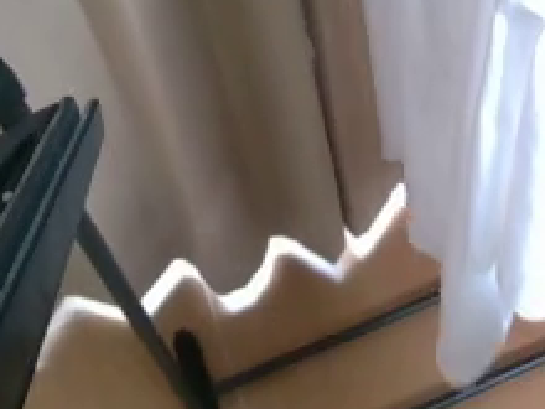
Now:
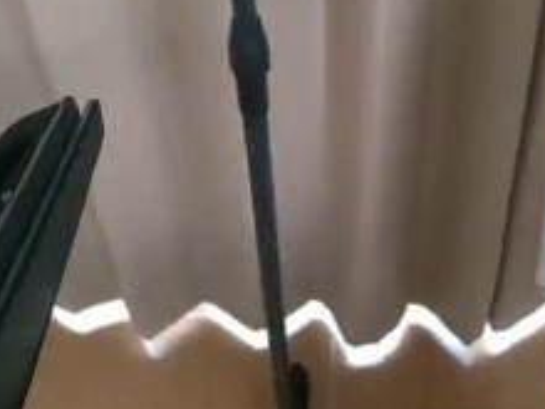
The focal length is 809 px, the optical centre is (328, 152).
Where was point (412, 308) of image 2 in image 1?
[273, 241]
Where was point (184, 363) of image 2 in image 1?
[69, 368]
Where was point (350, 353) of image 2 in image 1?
[226, 302]
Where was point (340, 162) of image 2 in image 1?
[145, 132]
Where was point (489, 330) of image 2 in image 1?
[350, 238]
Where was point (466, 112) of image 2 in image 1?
[249, 43]
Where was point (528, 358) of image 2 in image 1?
[391, 247]
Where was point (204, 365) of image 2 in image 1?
[90, 364]
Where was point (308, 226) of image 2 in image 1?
[139, 202]
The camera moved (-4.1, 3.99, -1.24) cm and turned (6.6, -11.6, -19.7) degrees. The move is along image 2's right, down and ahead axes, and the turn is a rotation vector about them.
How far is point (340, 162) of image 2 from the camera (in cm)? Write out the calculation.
Match in image 1: (145, 132)
Lens distortion: small
Without the rotation = (145, 132) rotated by (-6.6, 11.6, 19.7) degrees = (310, 192)
Shift in x = 310 - 340 = -30 px
Pixels from centre = 310 - 328 = -18 px
Depth = (focal length × move right - pixels from centre × move ahead) / shift = (809 × (-4.1) - (-18) × (-1.24)) / (-30) = (-3316.9 - 22.32) / (-30) = -3339.22 / (-30) = 111.3 cm
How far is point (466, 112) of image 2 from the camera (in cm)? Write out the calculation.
Match in image 1: (249, 43)
Lens distortion: small
Without the rotation = (249, 43) rotated by (-6.6, 11.6, 19.7) degrees = (436, 143)
Shift in y = 143 - 112 = 31 px
Pixels from centre = 143 - 152 = -9 px
Depth = (focal length × move down - pixels from centre × move ahead) / shift = (809 × 3.99 - (-9) × (-1.24)) / 31 = (3227.91 - 11.16) / 31 = 3216.75 / 31 = 103.8 cm
